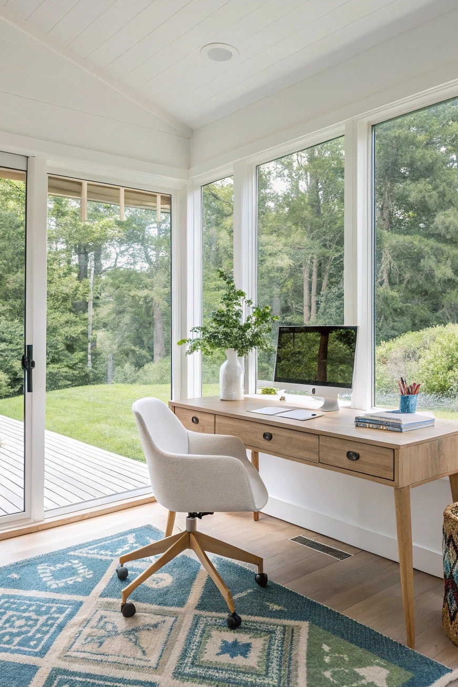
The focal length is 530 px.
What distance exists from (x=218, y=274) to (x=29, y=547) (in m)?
1.97

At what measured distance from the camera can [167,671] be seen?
5.95 feet

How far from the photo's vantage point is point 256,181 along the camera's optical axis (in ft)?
11.5

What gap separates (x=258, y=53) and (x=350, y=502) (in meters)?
2.53

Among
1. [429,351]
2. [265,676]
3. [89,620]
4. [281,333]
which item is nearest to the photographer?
[265,676]

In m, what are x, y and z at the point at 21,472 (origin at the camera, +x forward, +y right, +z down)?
(3.16, -1.22, 0.76)

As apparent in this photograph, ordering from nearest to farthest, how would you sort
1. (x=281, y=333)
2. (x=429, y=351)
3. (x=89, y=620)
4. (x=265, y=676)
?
(x=265, y=676) → (x=89, y=620) → (x=429, y=351) → (x=281, y=333)

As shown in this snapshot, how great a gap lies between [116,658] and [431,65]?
2.80 m

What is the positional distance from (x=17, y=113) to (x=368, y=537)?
3.04m

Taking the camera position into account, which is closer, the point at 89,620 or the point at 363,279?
the point at 89,620

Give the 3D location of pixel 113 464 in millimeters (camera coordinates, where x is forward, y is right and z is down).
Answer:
(3573, -771, 804)

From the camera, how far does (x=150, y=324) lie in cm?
379

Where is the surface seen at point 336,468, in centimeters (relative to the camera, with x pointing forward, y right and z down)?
(217, 44, 51)

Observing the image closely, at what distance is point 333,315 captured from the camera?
2985 millimetres

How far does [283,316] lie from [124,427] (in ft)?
4.34

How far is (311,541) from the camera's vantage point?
2.90 metres

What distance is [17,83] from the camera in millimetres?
3027

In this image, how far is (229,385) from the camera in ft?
10.2

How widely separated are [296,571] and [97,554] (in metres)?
1.01

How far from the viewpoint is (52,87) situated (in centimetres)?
316

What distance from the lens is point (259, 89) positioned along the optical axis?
3.28 meters

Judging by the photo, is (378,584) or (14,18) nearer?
(378,584)
